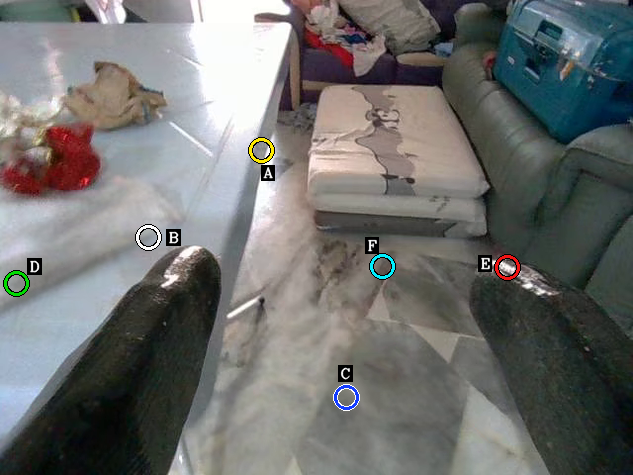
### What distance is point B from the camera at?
approximately 25.9 cm

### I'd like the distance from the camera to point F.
approximately 127.2 cm

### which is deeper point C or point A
point C

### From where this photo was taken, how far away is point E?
approximately 9.2 cm

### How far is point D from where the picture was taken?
approximately 22.8 cm

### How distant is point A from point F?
approximately 94.4 cm

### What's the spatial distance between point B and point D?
approximately 7.4 cm

